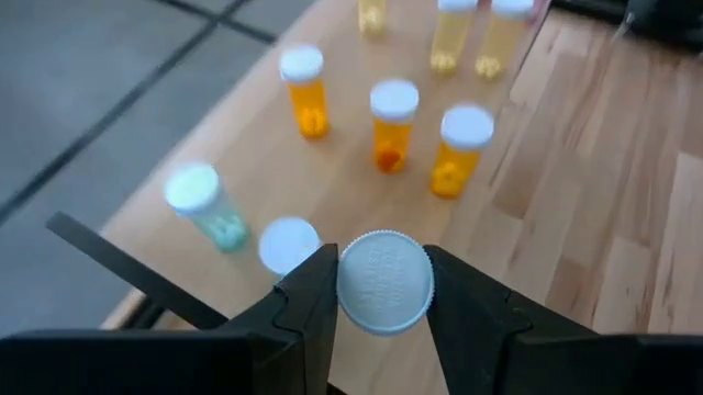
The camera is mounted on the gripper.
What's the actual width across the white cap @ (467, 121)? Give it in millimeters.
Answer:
26
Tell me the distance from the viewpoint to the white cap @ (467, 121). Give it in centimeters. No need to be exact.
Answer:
18
